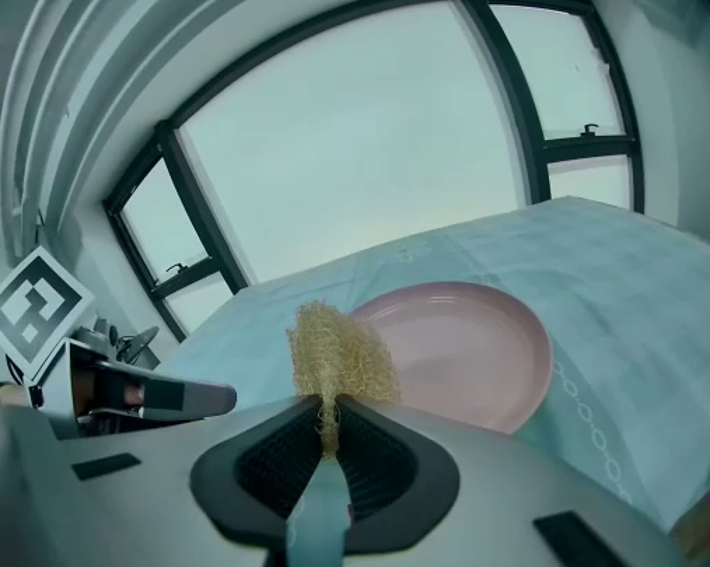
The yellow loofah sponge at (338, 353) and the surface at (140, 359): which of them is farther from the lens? The surface at (140, 359) is more distant.
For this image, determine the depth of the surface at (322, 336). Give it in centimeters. About 11.3 cm.
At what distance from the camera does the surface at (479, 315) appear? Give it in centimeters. Its depth is about 25.6 cm.
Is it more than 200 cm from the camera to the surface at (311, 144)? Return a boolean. false
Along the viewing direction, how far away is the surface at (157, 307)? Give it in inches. Depth: 51.7 in.
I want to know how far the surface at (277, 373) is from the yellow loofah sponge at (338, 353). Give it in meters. Best guess: 0.231 m.
